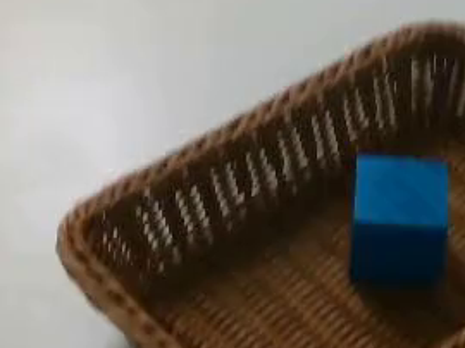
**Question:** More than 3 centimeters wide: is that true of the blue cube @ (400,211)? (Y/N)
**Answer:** Y

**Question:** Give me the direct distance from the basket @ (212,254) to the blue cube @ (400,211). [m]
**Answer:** 0.115 meters

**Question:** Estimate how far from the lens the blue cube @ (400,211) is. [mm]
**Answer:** 544 millimeters

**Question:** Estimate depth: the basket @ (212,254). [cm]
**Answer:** 58.9 centimeters

